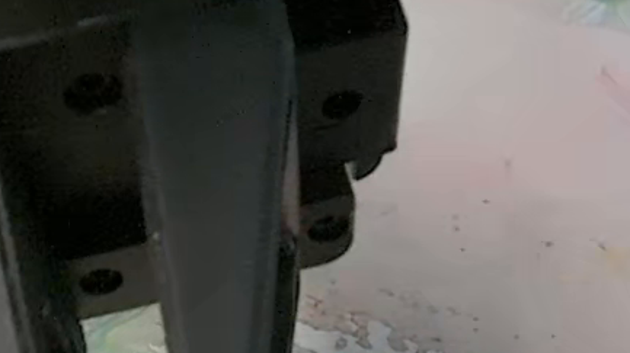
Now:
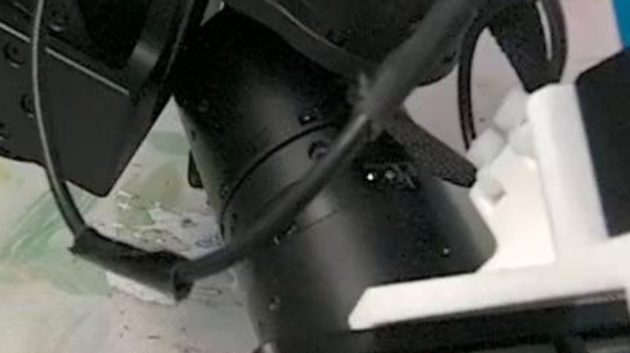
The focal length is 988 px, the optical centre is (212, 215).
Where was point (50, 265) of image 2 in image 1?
out of view
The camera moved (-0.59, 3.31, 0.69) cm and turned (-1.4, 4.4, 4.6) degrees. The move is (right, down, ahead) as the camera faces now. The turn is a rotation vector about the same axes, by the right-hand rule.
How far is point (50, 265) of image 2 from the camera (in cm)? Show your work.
Same point in image 1: out of view, so can't triangulate
Depth by eye ≈ 39.7 cm
